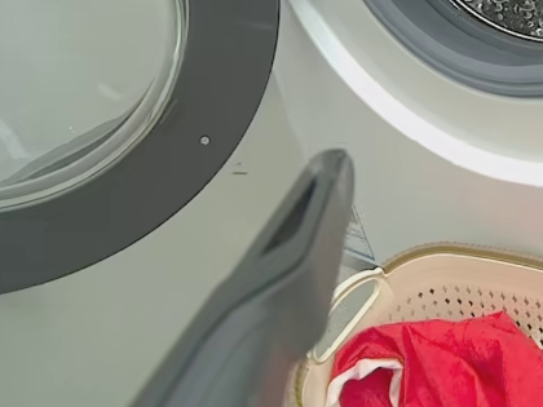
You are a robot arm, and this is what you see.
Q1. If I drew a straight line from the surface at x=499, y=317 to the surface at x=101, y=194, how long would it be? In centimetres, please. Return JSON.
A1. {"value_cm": 39.0}

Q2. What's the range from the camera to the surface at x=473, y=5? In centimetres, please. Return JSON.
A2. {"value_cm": 58.1}

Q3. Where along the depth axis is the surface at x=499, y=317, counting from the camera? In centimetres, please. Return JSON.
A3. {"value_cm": 61.8}

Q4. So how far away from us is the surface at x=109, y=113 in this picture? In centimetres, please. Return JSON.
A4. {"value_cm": 58.2}

